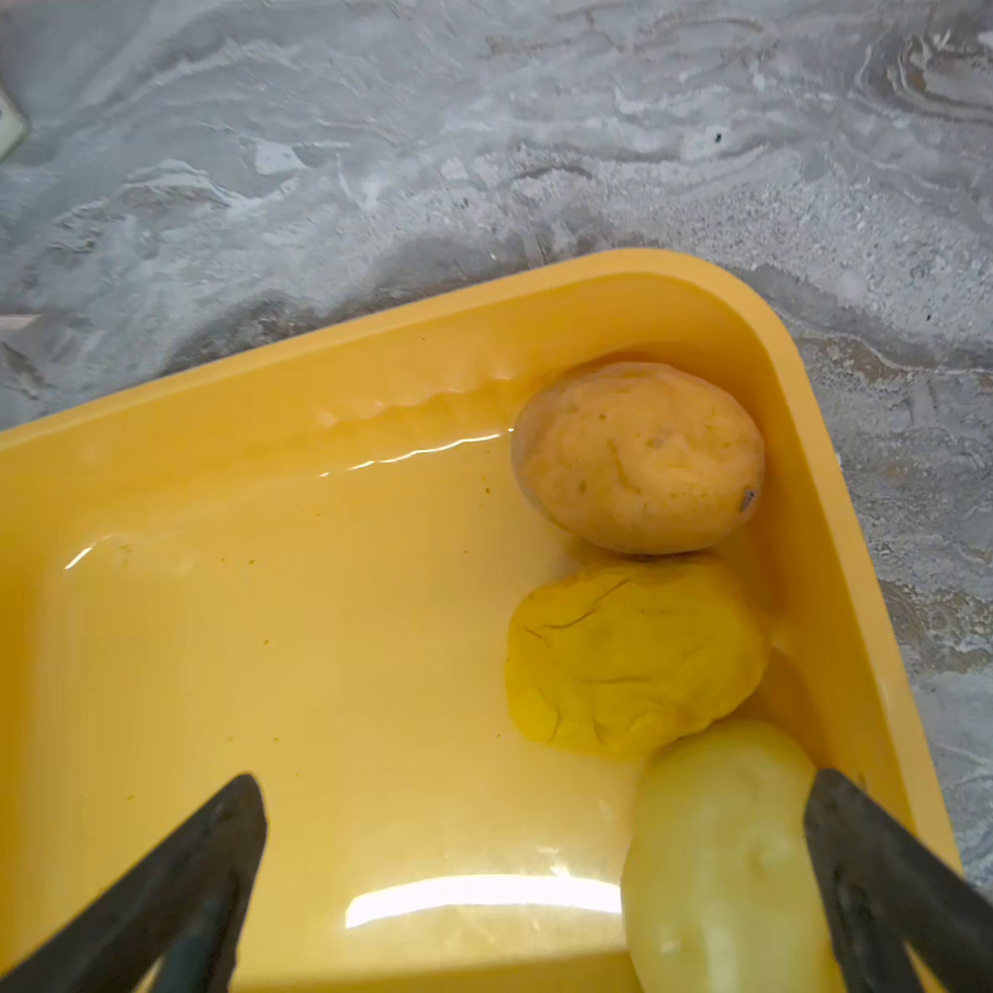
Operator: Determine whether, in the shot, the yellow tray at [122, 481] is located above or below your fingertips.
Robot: above
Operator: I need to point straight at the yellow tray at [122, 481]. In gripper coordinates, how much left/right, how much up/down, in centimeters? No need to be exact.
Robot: left: 19 centimetres, down: 2 centimetres
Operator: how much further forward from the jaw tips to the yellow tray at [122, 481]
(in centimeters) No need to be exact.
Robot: 16 centimetres
